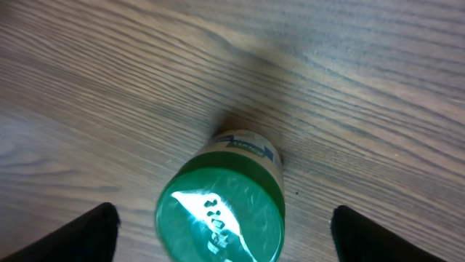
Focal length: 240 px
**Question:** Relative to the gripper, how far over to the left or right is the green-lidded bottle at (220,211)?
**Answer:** 0.5 centimeters left.

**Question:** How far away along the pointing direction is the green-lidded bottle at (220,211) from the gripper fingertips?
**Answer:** 1.3 centimeters.

